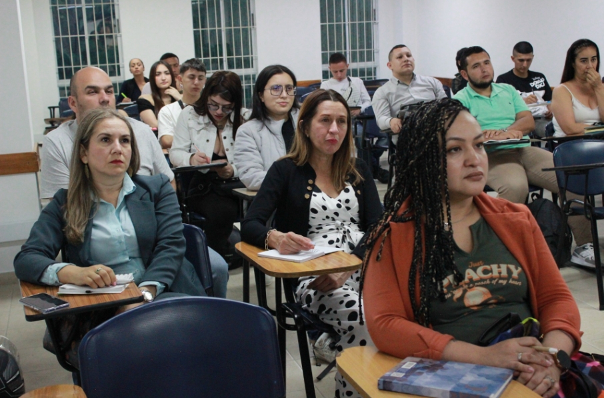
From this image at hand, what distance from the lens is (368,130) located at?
6.59 meters

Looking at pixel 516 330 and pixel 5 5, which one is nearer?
pixel 516 330

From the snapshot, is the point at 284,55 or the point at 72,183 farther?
the point at 284,55

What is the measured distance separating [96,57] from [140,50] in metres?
0.82

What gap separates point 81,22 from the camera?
1008 cm

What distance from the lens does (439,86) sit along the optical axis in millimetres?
5977

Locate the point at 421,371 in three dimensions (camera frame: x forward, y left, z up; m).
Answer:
(1.24, -0.23, -0.34)

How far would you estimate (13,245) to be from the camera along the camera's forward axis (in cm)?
424

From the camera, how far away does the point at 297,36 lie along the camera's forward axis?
1063 cm

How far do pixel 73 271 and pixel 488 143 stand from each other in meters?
2.78

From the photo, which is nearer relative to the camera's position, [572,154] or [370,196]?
[370,196]

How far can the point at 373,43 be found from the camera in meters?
11.2

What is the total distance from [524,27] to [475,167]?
705cm

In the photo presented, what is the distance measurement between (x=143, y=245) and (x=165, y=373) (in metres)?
1.01

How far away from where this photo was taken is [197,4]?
10.4 m

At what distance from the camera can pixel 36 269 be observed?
2.03 metres

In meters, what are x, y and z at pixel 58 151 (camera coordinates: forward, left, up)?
(2.95, 1.13, 0.22)

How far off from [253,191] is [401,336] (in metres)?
2.06

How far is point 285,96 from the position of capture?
3539mm

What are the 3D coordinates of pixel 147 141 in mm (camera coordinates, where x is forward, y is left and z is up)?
(3152, 767, 288)

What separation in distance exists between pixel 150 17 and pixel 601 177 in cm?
811

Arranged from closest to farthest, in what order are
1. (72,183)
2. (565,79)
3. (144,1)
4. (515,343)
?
(515,343) < (72,183) < (565,79) < (144,1)

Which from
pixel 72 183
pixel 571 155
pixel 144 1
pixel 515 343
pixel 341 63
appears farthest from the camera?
pixel 144 1
